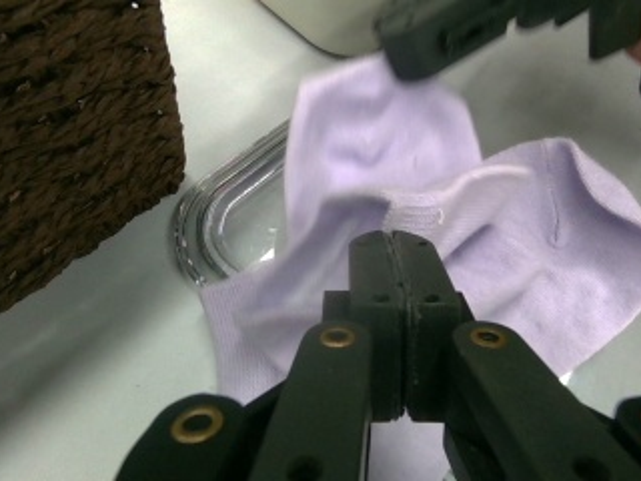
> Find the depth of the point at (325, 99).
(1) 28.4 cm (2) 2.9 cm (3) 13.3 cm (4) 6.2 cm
3
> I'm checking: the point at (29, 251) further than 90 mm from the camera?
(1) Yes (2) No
1
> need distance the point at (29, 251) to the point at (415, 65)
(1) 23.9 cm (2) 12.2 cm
2
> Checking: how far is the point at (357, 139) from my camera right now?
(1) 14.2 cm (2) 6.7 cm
1
